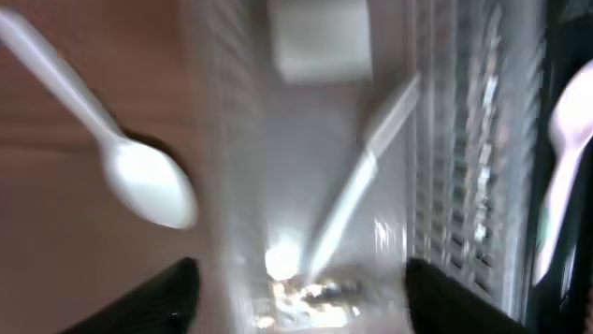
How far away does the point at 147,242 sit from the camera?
0.702 ft

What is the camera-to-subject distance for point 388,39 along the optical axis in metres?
0.197

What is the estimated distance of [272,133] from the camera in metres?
0.205

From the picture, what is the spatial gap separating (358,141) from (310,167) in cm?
3.7

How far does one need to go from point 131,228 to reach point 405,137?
0.201 meters

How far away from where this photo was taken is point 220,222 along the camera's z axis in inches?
8.46

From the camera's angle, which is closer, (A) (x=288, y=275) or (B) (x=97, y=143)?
(B) (x=97, y=143)

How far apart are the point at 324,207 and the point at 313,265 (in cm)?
4.6

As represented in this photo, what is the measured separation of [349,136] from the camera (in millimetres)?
208

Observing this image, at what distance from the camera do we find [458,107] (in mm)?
209

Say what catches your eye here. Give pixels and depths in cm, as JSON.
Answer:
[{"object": "spoon", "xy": [353, 195], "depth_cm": 21.7}]

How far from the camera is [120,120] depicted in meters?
0.197

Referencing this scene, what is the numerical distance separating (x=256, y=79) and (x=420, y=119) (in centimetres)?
11.5

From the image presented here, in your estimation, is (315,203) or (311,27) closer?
(311,27)

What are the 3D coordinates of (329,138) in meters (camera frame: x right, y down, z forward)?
(0.023, -0.019, 0.208)

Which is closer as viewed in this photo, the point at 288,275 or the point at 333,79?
the point at 333,79

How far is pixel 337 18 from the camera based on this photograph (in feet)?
0.633

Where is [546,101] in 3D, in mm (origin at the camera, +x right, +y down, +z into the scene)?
(176, -46, 209)
